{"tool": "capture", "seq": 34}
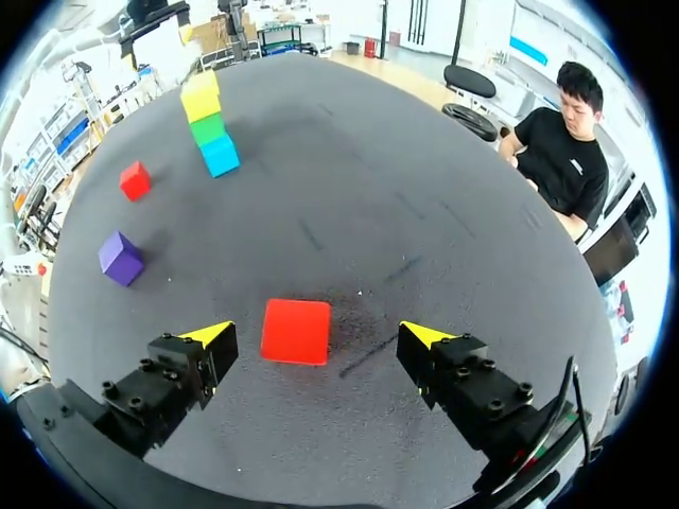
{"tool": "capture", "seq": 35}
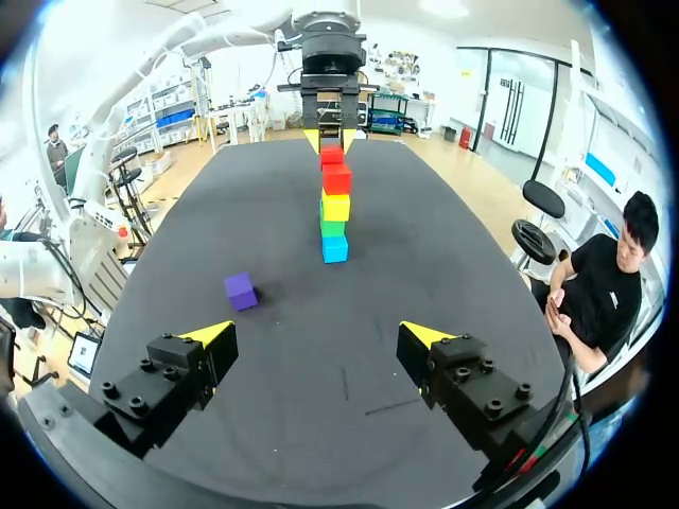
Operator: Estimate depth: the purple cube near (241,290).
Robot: Estimated at 24 cm.
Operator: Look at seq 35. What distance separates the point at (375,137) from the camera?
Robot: The camera is 333 cm from the point at (375,137).
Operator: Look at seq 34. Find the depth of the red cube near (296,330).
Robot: I'd estimate 10 cm.
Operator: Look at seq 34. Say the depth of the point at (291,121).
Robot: Roughly 24 cm.
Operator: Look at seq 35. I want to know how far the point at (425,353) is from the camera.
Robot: Approximately 7 cm.
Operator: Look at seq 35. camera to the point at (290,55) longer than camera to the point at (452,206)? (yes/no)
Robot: Yes
